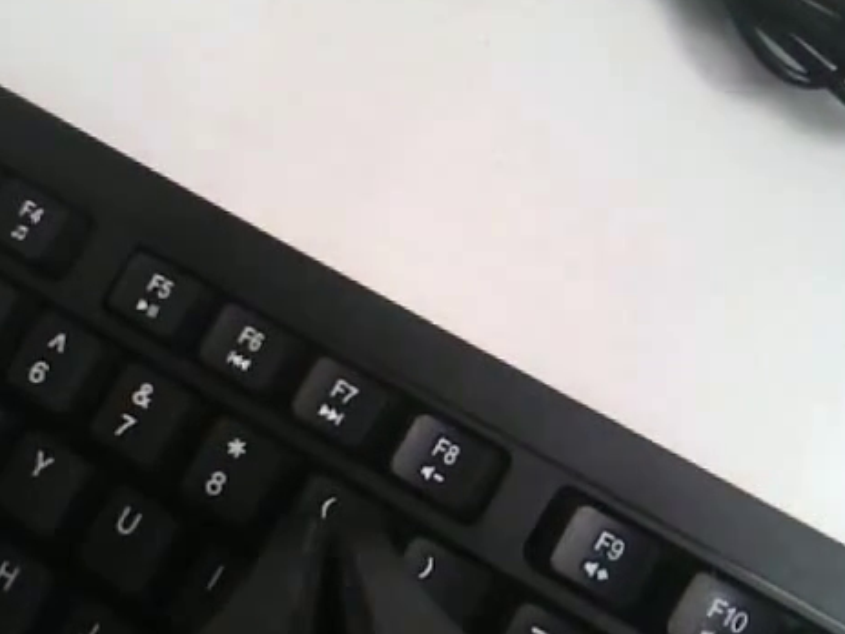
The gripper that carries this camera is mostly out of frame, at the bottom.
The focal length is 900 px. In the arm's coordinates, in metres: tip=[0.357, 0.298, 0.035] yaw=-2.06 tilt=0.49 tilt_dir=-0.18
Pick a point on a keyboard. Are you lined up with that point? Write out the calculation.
Keyboard: at (39, 392)
Spot straight below the gripper: (347, 602)
Gap right in the image: about -0.055 m
Gap up in the image: about 0.034 m
Image right, in the arm's axes = (cos(yaw), sin(yaw)) = (cos(-2.06), sin(-2.06)) = (-0.470, -0.883)
Image up, in the arm's axes = (-sin(yaw), cos(yaw)) = (0.883, -0.470)
Move = gap right * image right + gap up * image up = -0.055 * (-0.470, -0.883) + 0.034 * (0.883, -0.470) = (0.056, 0.033) m
Target = tip + move = (0.357, 0.298) + (0.056, 0.033) = (0.413, 0.331) m
Distance to move = sqrt(0.056^2 + 0.033^2) = 0.065 m
Lined up (within 0.02 m)? 0.065 >= 0.02, so no
